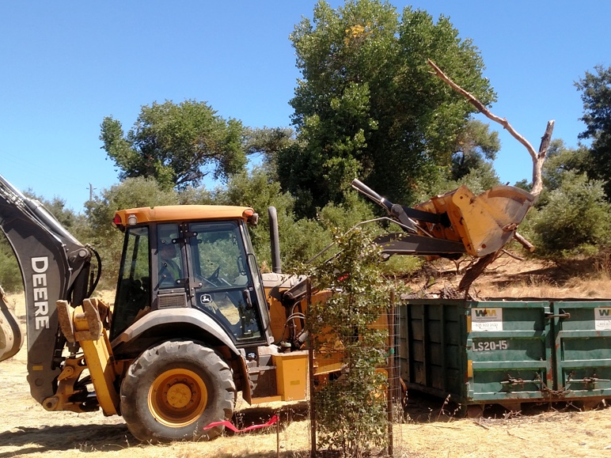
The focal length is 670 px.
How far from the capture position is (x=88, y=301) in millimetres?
7128

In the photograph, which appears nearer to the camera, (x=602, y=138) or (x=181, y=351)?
(x=181, y=351)

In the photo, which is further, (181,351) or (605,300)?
(605,300)

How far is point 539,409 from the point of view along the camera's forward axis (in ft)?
27.9

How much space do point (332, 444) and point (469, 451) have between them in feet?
4.82

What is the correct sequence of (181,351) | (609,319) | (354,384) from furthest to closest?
(609,319)
(181,351)
(354,384)

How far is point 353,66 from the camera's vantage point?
27.6 metres

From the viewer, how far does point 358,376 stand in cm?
605

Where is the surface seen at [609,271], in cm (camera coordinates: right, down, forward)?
(949, 134, 2142)

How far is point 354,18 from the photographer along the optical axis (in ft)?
91.4

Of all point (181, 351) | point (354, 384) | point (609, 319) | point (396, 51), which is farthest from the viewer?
point (396, 51)

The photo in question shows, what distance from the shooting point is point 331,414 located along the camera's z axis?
612 centimetres

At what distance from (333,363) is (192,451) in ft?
5.66

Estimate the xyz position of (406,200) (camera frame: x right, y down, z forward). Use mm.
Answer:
(4124, -1168, 27706)

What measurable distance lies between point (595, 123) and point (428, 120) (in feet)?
27.4

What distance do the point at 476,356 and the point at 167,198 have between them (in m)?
18.8

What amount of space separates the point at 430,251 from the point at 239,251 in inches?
91.8

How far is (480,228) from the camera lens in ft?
26.5

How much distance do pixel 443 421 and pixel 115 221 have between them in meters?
4.58

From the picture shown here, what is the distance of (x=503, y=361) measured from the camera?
8159 mm

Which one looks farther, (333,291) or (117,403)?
(117,403)

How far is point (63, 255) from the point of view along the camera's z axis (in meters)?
7.79

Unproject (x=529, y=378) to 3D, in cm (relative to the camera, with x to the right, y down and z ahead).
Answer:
(271, 181, 825)
